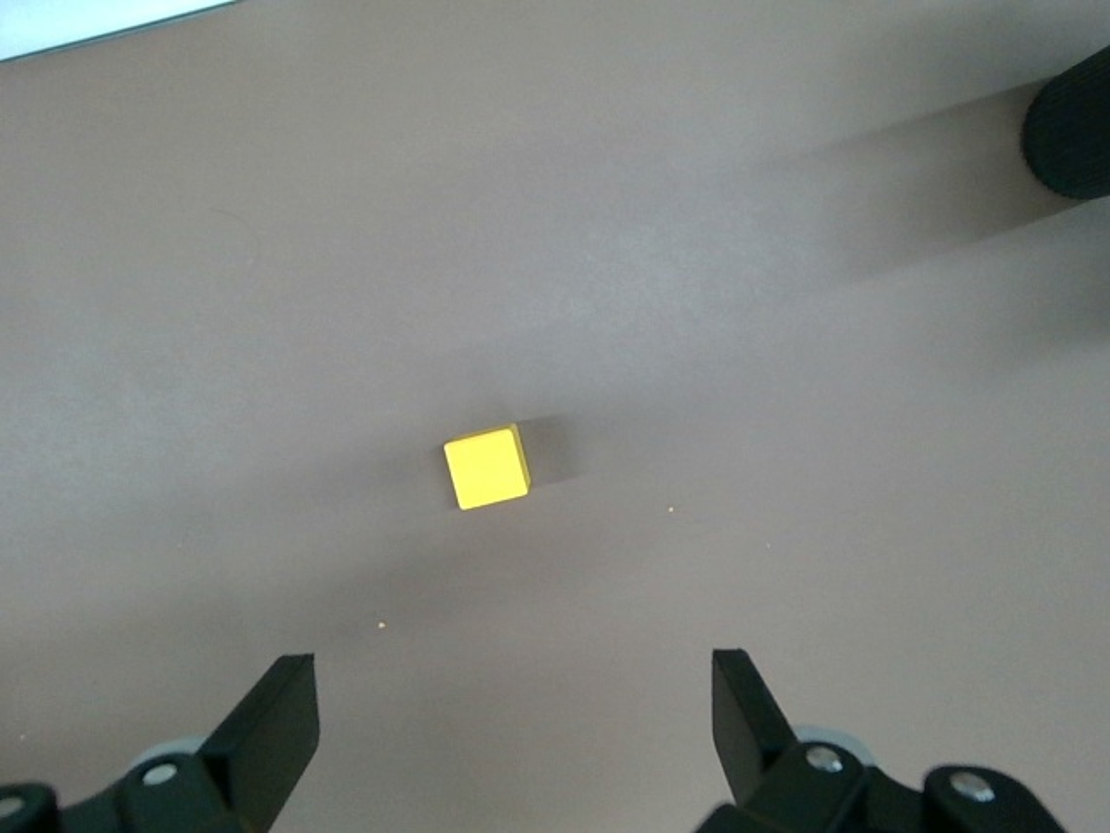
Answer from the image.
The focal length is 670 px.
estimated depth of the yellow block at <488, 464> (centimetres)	47.2
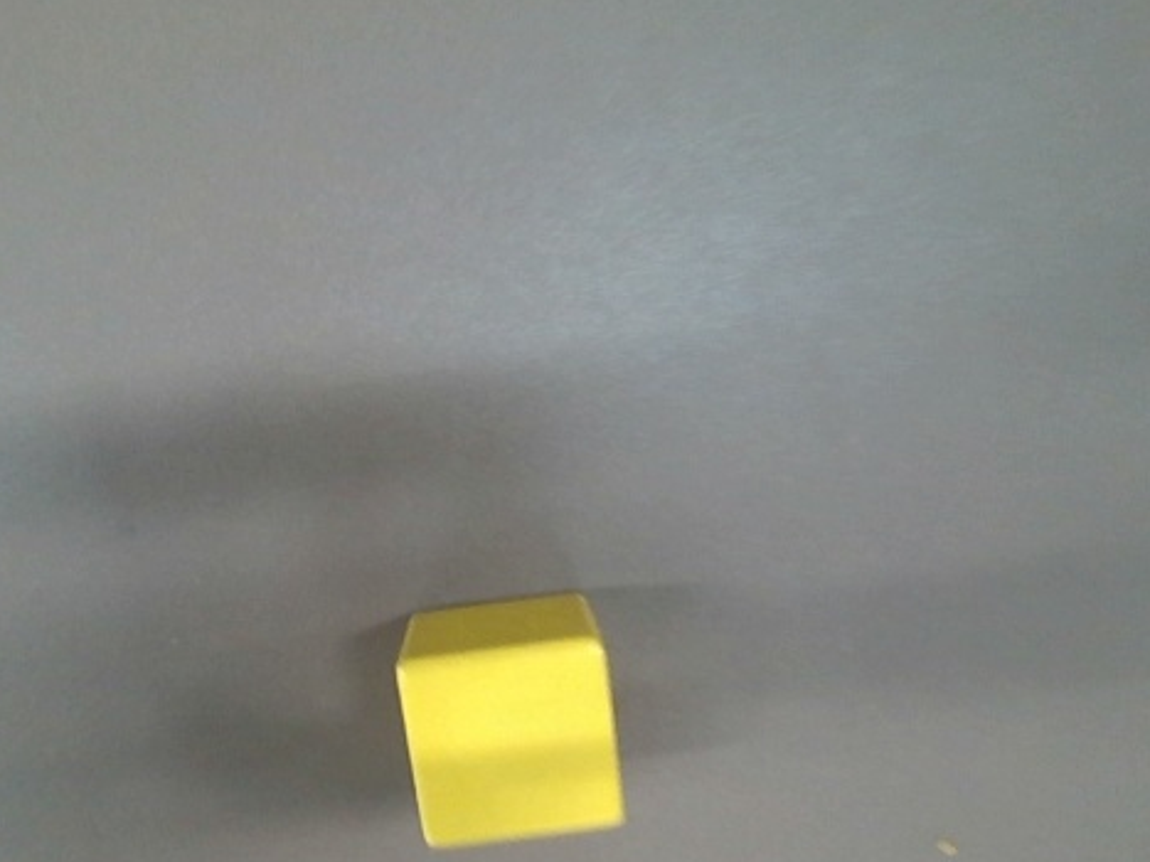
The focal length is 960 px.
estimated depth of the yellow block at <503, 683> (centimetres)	22.8
